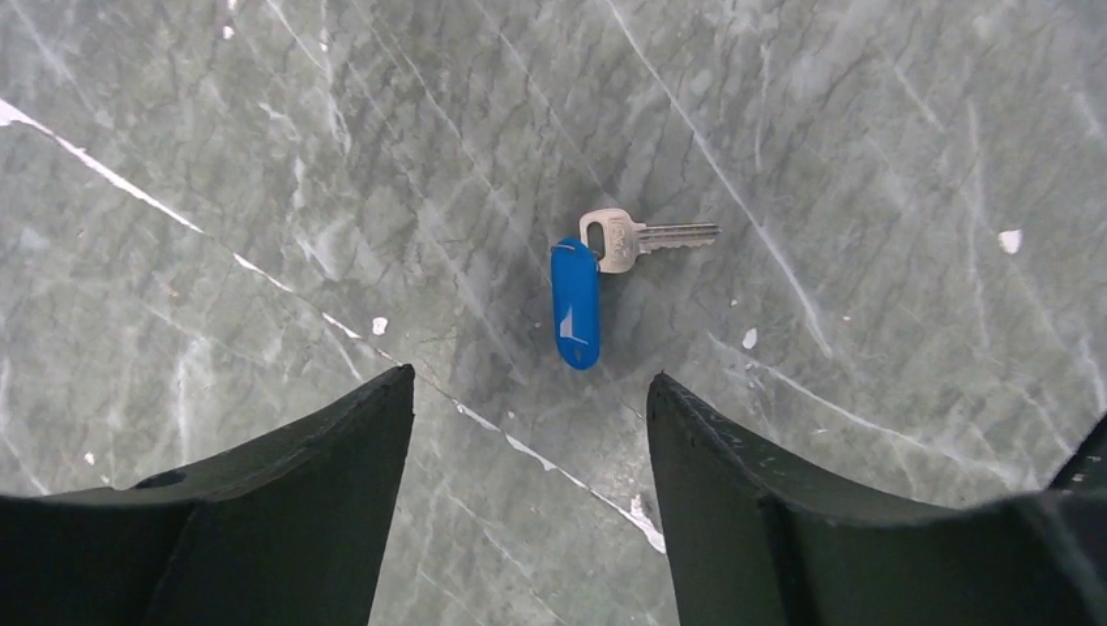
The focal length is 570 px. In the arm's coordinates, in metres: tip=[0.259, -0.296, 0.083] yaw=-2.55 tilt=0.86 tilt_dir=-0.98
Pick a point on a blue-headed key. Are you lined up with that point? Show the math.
Blue-headed key: at (575, 268)
Spot straight below the gripper: (536, 356)
Offset right in the picture ≈ 0.014 m
Offset up in the picture ≈ 0.033 m
Picture right, in the arm's axes = (cos(yaw), sin(yaw)) = (cos(-2.55), sin(-2.55)) = (-0.830, -0.558)
Picture up, in the arm's axes = (-sin(yaw), cos(yaw)) = (0.558, -0.830)
Move = offset right · picture right + offset up · picture up = 0.014 · (-0.830, -0.558) + 0.033 · (0.558, -0.830) = (0.007, -0.035) m
Target = tip + move = (0.259, -0.296) + (0.007, -0.035) = (0.266, -0.331) m
Length of the move = √(0.007² + (-0.035)²) = 0.036 m
Lined up (within 0.02 m)? 0.036 ≥ 0.02, so no
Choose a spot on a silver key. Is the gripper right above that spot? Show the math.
Silver key: at (632, 240)
Spot straight below the gripper: (536, 356)
Offset right in the picture ≈ 0.035 m
Offset up in the picture ≈ 0.044 m
Picture right, in the arm's axes = (cos(yaw), sin(yaw)) = (cos(-2.55), sin(-2.55)) = (-0.830, -0.558)
Picture up, in the arm's axes = (-sin(yaw), cos(yaw)) = (0.558, -0.830)
Move = offset right · picture right + offset up · picture up = 0.035 · (-0.830, -0.558) + 0.044 · (0.558, -0.830) = (-0.004, -0.056) m
Target = tip + move = (0.259, -0.296) + (-0.004, -0.056) = (0.255, -0.352) m
Length of the move = √((-0.004)² + (-0.056)²) = 0.056 m
Lined up (within 0.02 m)? 0.056 ≥ 0.02, so no
